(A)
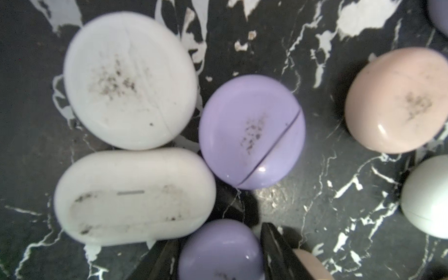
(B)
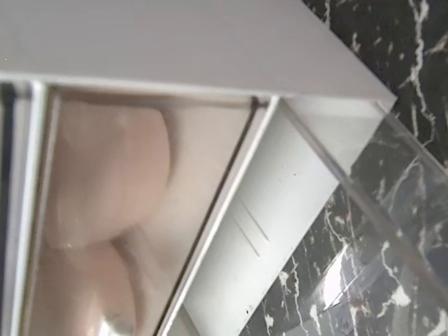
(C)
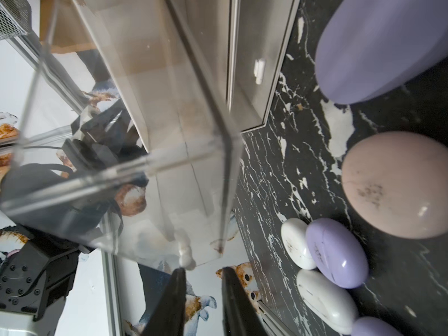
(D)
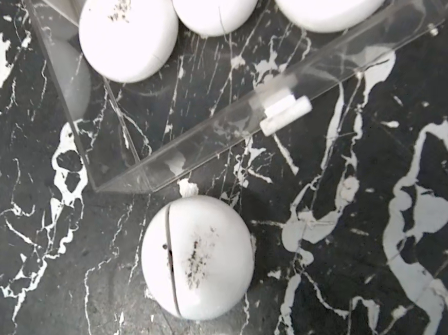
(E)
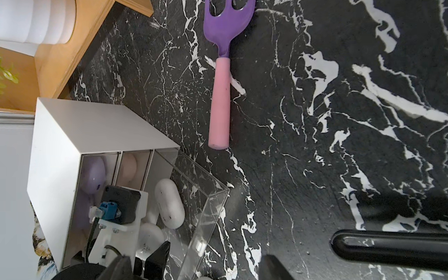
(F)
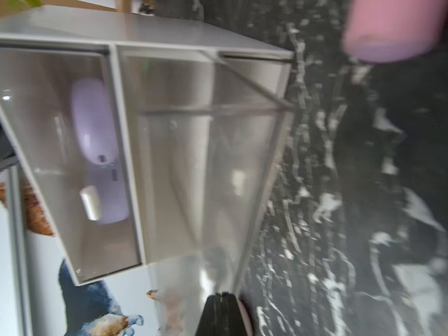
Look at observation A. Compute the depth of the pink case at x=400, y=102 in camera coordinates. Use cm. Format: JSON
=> {"answer_cm": 7.2}
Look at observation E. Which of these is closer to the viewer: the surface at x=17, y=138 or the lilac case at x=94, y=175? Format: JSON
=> {"answer": "lilac case at x=94, y=175"}
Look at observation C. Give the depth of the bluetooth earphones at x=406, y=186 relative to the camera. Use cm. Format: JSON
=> {"answer_cm": 9.2}
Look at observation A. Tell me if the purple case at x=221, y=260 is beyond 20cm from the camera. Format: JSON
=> {"answer": false}
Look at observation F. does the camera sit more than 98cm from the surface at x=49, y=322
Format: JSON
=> {"answer": false}
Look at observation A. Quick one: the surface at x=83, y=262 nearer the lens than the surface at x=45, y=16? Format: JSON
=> {"answer": false}
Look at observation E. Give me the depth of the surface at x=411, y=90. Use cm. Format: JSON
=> {"answer_cm": 20.1}
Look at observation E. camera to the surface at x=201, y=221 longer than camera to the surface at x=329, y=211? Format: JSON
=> {"answer": true}
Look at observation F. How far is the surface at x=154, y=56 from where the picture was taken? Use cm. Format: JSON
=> {"answer_cm": 10.7}
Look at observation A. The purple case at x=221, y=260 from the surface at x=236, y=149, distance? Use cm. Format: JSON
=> {"answer_cm": 4.8}
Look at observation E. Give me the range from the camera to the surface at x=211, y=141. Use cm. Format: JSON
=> {"answer_cm": 28.6}
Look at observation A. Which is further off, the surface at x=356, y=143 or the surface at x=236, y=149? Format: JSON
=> {"answer": "surface at x=356, y=143"}
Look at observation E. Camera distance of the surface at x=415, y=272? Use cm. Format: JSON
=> {"answer_cm": 20.4}
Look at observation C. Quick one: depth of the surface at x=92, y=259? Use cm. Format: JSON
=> {"answer_cm": 56.4}
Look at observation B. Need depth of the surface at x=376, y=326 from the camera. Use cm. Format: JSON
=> {"answer_cm": 13.8}
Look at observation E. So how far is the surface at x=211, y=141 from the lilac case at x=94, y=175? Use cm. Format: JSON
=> {"answer_cm": 14.7}
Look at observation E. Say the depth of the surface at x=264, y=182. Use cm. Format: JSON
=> {"answer_cm": 27.1}
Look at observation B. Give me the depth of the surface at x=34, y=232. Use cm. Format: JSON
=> {"answer_cm": 9.0}
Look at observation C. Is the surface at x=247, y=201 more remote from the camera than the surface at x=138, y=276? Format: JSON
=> {"answer": false}
